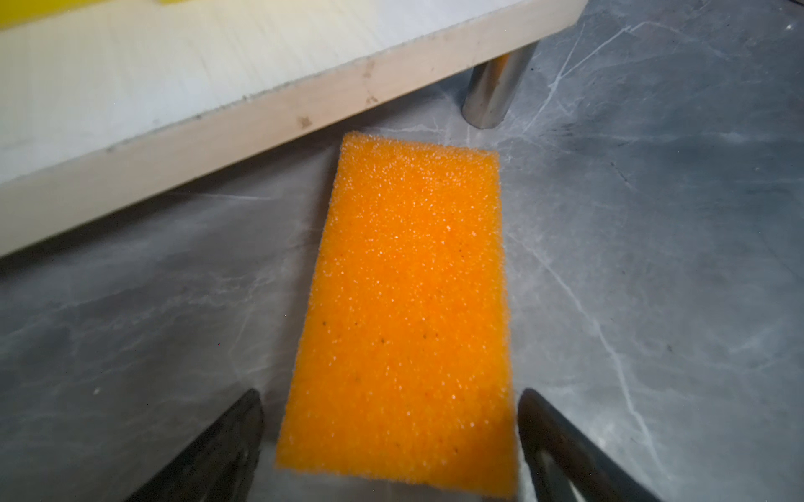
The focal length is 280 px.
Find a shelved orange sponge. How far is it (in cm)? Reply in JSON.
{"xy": [400, 408], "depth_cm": 8.4}
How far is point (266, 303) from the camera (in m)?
0.114
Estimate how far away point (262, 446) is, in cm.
9.5
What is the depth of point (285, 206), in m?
0.132
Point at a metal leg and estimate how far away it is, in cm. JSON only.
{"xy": [495, 75], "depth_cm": 13.2}
